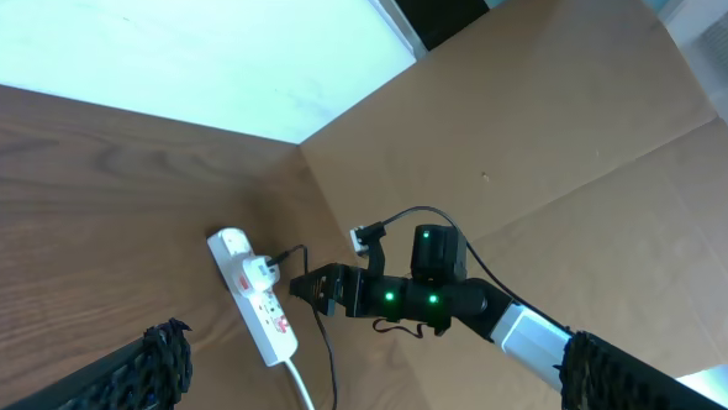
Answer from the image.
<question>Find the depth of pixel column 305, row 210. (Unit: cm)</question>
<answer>approximately 87.0 cm</answer>
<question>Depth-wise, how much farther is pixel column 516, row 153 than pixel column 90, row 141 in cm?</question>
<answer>approximately 32.3 cm</answer>
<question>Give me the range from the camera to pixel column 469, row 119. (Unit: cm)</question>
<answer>approximately 84.5 cm</answer>
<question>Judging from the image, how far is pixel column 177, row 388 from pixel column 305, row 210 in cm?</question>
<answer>approximately 77.7 cm</answer>
